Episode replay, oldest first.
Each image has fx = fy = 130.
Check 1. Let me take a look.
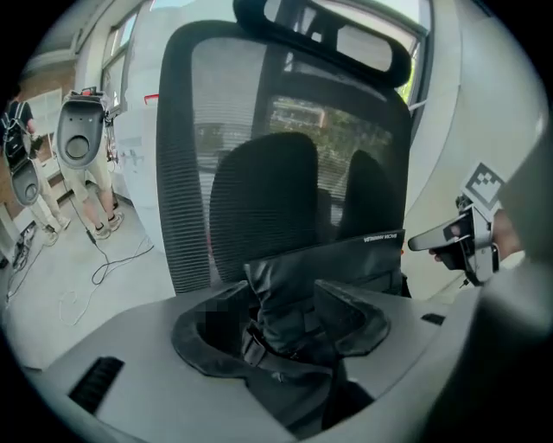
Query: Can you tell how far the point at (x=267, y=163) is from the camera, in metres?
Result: 0.149 meters
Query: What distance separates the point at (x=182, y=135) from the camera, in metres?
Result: 0.110 meters
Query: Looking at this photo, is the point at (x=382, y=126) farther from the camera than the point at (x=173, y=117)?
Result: yes
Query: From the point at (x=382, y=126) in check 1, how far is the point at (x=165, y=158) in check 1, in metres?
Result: 1.008 meters
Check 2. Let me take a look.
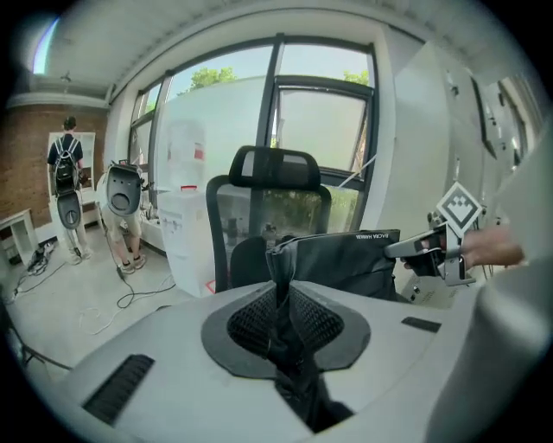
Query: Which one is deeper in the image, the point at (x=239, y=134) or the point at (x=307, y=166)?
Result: the point at (x=239, y=134)
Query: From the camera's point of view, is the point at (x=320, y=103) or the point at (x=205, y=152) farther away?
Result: the point at (x=320, y=103)
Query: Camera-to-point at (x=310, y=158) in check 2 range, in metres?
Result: 0.481 meters
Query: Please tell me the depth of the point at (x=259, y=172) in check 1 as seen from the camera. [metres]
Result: 0.148 meters
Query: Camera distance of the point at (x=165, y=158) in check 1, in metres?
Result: 0.108 meters
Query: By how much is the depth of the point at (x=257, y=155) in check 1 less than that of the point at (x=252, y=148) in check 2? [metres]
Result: 0.312 meters
